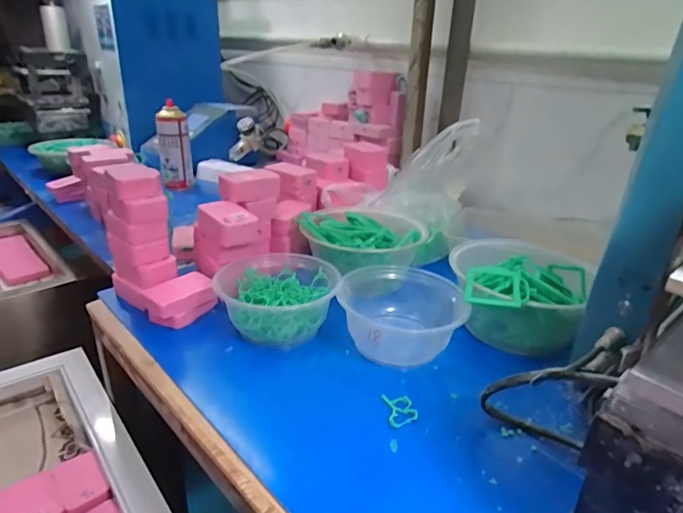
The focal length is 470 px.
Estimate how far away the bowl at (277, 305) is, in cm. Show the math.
Opposite edges: (212, 285), (340, 285)
Physical span: about 14.3 cm
Apparent span = 340 - 212 = 128 px
Distance from the camera = focal length * physical span / apparent span = 470 * 14.3 / 128 = 52.5 cm
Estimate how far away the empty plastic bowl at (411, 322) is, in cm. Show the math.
Opposite edges: (340, 305), (470, 305)
Physical span: about 13.9 cm
Apparent span = 470 - 340 = 130 px
Distance from the camera = focal length * physical span / apparent span = 470 * 13.9 / 130 = 50.3 cm
